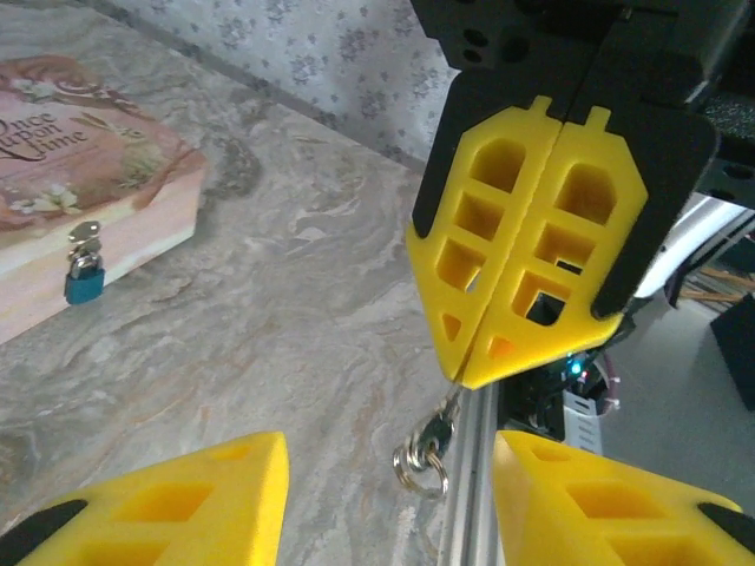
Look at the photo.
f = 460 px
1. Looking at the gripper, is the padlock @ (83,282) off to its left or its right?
Left, I think.
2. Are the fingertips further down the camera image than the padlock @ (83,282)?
Yes.
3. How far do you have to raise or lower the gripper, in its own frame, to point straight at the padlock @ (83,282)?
Move 6.9 centimetres down.
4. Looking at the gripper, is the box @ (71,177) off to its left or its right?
Left, I think.
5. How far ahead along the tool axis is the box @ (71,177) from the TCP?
About 25.2 centimetres along the axis.
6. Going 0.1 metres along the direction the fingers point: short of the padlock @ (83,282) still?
yes
